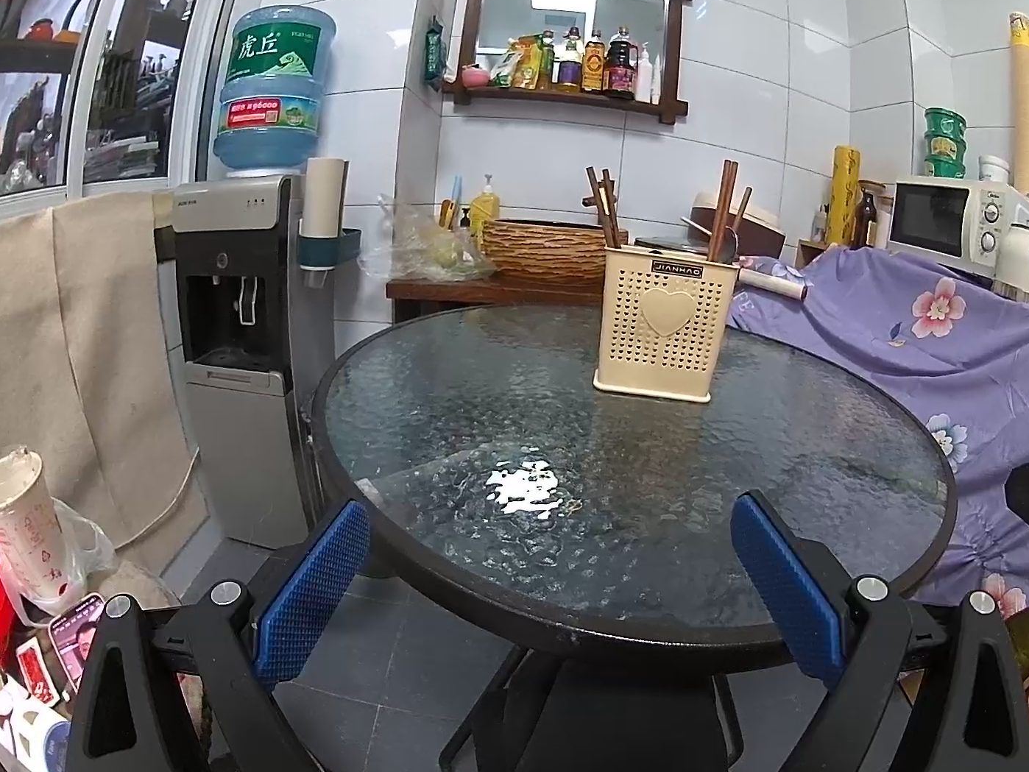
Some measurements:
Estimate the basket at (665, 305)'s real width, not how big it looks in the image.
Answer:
Around 130 mm
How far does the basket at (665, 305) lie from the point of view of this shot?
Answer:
Around 449 mm
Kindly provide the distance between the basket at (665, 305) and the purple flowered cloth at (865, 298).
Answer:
Around 899 mm
